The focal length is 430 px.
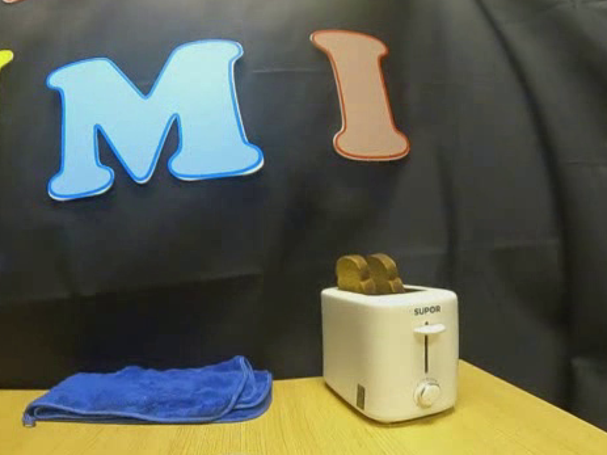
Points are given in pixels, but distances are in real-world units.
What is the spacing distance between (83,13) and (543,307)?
1.068m

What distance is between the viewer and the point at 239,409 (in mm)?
498

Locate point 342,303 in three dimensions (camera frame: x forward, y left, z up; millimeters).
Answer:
(547, -54, -112)

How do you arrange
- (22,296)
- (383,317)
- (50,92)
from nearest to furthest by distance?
(383,317), (22,296), (50,92)

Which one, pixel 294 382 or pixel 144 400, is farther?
pixel 294 382

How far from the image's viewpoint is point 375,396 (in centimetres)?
44.9

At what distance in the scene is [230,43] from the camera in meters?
0.711

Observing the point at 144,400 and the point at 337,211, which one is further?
the point at 337,211

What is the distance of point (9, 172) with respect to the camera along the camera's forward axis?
0.587 metres

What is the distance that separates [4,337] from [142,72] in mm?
595

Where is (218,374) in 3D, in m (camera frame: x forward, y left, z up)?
(0.570, 0.121, -0.244)

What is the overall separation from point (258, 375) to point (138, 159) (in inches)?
17.49

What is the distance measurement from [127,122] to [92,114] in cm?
6.8

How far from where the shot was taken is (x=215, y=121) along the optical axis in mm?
677

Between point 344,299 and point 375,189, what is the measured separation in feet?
0.881

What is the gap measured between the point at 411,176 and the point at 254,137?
0.287 metres

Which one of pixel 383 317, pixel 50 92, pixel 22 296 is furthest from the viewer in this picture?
pixel 50 92

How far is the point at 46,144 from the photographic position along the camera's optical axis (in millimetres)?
609

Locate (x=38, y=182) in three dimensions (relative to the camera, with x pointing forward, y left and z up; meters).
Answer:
(0.598, 0.429, 0.106)

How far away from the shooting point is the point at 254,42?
2.369 feet

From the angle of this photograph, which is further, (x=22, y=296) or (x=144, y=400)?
(x=22, y=296)

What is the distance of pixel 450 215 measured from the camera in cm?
75.8

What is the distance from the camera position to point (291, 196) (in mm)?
690
